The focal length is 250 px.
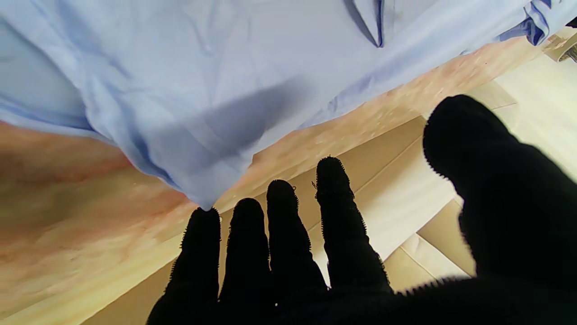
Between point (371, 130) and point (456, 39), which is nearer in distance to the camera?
point (456, 39)

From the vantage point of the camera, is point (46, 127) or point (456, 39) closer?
point (46, 127)

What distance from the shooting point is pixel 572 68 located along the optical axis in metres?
0.636

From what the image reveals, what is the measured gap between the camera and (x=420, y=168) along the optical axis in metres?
0.362

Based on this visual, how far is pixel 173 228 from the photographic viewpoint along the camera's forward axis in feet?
0.792

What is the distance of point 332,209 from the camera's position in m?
0.110

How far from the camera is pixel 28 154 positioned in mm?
99

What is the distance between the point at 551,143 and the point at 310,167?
502 millimetres

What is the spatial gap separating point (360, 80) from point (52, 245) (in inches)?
9.49

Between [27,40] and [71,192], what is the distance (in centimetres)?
8.7

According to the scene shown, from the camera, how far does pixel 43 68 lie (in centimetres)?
7.7

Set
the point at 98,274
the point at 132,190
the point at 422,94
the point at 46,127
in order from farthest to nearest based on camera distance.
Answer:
the point at 422,94 → the point at 98,274 → the point at 132,190 → the point at 46,127

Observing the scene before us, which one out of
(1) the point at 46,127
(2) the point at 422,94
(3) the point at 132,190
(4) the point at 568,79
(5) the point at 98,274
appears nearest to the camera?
(1) the point at 46,127

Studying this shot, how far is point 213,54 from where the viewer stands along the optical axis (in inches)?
4.16

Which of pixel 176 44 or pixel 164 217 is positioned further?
pixel 164 217

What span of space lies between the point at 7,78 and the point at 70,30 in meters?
0.025

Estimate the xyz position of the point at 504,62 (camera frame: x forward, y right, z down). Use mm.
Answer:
(451, 396, -184)

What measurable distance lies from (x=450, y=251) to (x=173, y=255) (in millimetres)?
329

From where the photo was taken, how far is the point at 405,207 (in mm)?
321

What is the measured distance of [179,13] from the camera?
0.086 m

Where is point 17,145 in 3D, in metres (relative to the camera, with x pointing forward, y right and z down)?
(0.093, -0.106, -0.006)

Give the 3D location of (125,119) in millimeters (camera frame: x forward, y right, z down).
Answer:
(103, -69, -18)

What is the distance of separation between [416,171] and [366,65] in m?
0.235
